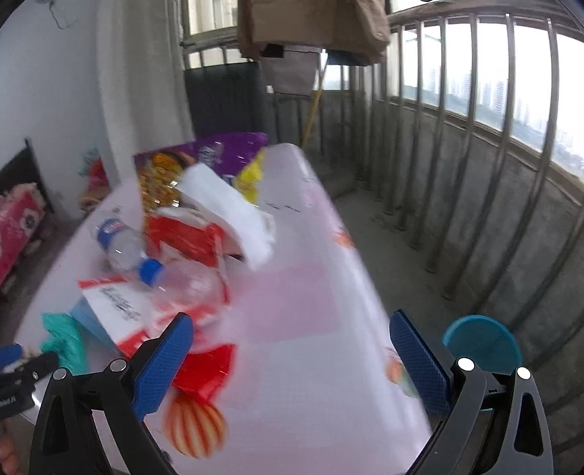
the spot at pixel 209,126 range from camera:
95.4 cm.
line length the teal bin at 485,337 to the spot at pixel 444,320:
25.6 cm.
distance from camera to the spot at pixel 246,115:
95.7 cm.
